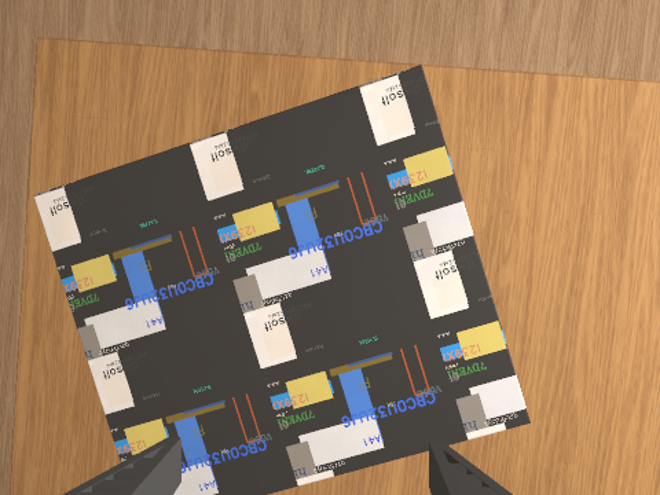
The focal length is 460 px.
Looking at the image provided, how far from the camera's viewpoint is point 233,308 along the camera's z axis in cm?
24.7

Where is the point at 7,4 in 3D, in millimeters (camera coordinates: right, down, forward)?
(-738, -555, 1057)

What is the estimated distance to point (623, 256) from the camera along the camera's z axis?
1.019 feet

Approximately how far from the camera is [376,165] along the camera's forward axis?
0.783 ft

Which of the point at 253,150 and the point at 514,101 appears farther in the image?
the point at 514,101

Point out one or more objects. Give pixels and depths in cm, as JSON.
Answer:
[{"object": "box", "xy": [288, 294], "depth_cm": 24.5}]

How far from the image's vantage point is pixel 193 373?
25.0 centimetres

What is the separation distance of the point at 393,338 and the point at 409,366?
0.65 inches

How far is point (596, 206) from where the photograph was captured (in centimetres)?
31.0

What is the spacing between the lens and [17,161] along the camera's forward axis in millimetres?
1071

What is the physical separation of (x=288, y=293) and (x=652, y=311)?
0.25 m

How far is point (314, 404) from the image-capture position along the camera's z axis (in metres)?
0.25

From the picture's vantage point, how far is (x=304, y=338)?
24.5 centimetres

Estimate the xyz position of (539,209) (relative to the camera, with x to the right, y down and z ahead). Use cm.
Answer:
(14.3, -2.6, 31.3)

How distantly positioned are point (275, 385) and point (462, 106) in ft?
0.72

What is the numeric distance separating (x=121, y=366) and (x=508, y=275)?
250 mm
